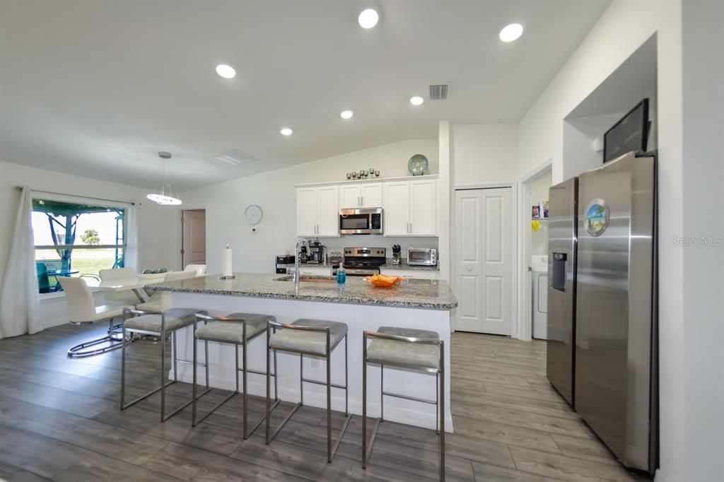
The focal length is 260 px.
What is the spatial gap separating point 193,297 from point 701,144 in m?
3.52

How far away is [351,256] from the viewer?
4.28 metres

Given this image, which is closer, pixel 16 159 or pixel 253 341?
pixel 253 341

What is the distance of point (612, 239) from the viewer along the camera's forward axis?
1.51 m

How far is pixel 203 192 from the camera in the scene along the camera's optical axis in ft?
18.7

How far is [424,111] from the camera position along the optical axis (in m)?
3.26

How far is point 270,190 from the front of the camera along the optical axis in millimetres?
5176

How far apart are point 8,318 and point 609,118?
7374 mm

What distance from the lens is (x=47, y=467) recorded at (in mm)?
1481

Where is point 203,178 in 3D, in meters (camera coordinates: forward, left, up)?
(5.10, 3.16, 1.25)

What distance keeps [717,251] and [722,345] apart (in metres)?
0.45

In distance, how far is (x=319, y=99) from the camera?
279 centimetres

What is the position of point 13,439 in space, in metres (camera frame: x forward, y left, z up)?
(1.68, 2.29, -1.30)

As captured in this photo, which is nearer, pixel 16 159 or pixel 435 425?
pixel 435 425

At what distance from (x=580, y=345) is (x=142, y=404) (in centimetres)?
337

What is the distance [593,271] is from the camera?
5.50 ft

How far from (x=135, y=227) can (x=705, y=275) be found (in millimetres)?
7171

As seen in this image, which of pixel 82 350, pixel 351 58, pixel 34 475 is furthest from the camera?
pixel 82 350

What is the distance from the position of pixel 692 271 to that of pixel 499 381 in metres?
1.66

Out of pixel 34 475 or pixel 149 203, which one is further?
pixel 149 203

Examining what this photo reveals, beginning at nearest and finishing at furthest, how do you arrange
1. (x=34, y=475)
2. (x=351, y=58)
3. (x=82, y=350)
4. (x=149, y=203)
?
(x=34, y=475) → (x=351, y=58) → (x=82, y=350) → (x=149, y=203)

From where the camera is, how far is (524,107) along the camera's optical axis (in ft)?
10.2

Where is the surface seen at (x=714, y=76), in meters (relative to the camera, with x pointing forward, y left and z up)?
(1.25, -1.72, 0.80)
